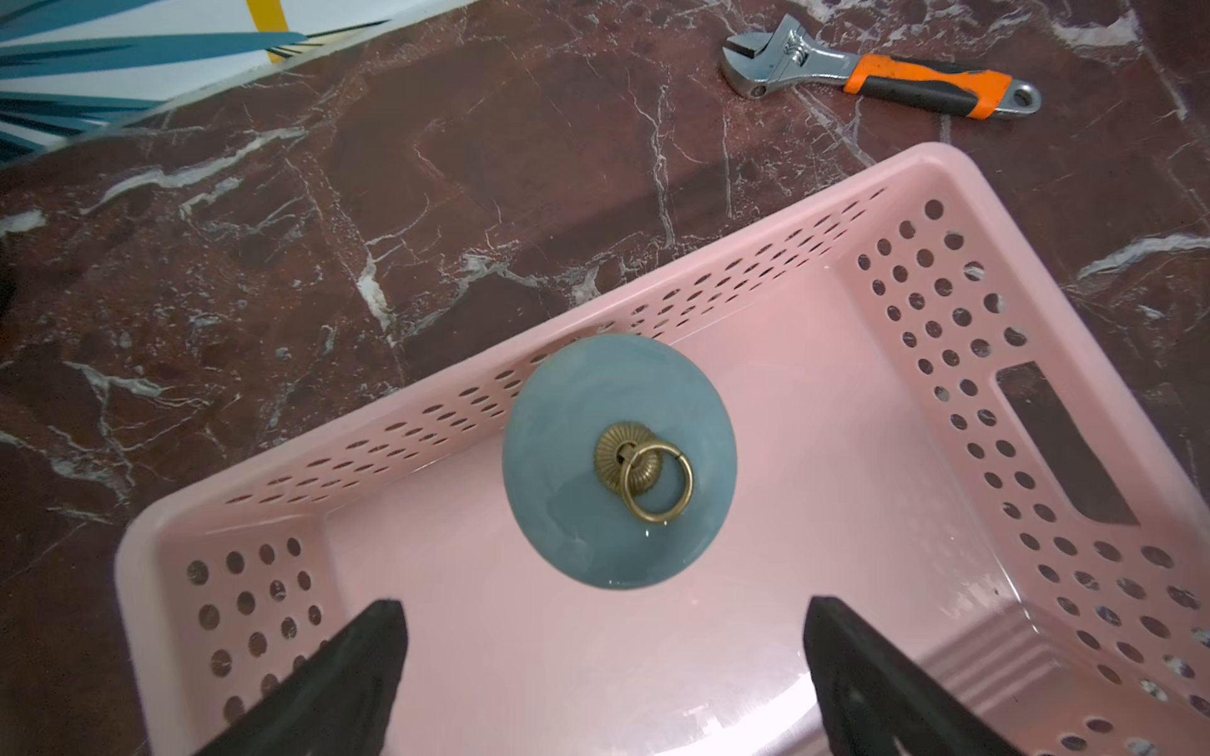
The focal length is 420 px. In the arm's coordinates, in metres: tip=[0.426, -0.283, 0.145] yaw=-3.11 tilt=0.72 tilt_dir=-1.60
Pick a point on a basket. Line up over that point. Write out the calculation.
Basket: pixel (964, 486)
Where the gripper would land: (597, 580)
Gap right in the image ≈ 0.199 m
Gap up in the image ≈ 0.027 m
Image right, in the arm's axes = (cos(yaw), sin(yaw)) = (cos(-3.11), sin(-3.11)) = (-1.000, -0.032)
Image up, in the arm's axes = (-sin(yaw), cos(yaw)) = (0.032, -1.000)
Move = gap right · image right + gap up · image up = 0.199 · (-1.000, -0.032) + 0.027 · (0.032, -1.000) = (-0.198, -0.033) m
Goal = tip + move = (0.426, -0.283) + (-0.198, -0.033) = (0.228, -0.316) m
Length of the move = √((-0.198)² + (-0.033)²) = 0.201 m
Lined up to begin with (within 0.02 m)? 0.201 ≥ 0.02, so no
